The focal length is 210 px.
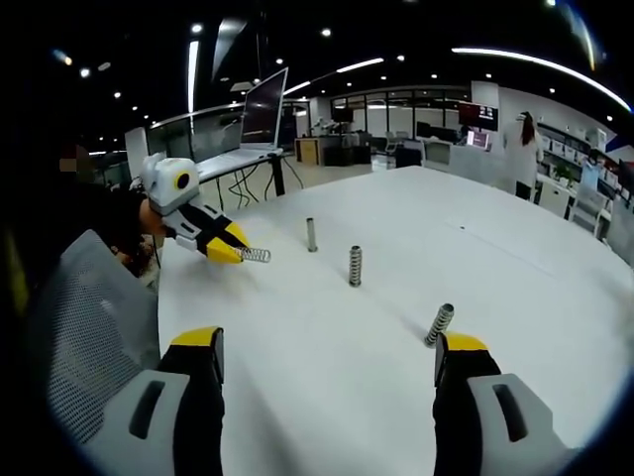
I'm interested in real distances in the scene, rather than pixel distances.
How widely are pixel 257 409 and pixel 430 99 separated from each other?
6.698m

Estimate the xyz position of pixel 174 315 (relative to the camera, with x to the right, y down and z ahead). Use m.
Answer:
(-0.216, 0.106, 0.230)

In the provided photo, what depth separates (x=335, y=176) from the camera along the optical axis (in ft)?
13.622

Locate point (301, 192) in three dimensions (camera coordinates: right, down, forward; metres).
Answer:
(-0.077, -0.158, 0.660)

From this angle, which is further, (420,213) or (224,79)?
(224,79)

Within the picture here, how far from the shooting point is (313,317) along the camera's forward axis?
0.235m

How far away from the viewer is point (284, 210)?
1.745ft

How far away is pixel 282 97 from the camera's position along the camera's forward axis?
1.436ft

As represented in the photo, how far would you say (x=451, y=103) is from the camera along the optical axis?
13.308ft

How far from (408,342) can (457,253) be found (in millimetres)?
214

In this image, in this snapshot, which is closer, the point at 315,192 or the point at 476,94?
the point at 315,192

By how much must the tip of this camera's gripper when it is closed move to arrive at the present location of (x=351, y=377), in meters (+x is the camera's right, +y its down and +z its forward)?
(0.020, 0.066, 0.042)

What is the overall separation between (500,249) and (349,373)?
0.384m

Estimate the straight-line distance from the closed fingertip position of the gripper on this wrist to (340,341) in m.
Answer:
0.091

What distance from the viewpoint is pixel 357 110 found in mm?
5709

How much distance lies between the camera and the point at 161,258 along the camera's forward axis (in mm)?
364

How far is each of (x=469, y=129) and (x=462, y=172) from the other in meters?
2.389

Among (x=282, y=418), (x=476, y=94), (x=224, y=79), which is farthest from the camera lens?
(x=224, y=79)

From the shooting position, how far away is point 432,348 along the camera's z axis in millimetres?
181

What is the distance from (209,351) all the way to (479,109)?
11.496 feet

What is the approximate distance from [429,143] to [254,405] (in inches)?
107.44

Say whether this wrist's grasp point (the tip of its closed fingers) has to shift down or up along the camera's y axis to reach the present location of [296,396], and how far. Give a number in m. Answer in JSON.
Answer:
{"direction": "down", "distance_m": 0.078}

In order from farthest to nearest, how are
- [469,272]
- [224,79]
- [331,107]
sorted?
[331,107]
[224,79]
[469,272]

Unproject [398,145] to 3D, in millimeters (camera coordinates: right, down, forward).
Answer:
(1807, -2390, 4584)

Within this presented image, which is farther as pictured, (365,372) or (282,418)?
(365,372)

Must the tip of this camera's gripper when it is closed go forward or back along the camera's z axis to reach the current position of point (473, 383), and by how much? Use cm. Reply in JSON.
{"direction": "back", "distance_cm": 8.4}

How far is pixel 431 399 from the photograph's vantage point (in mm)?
132
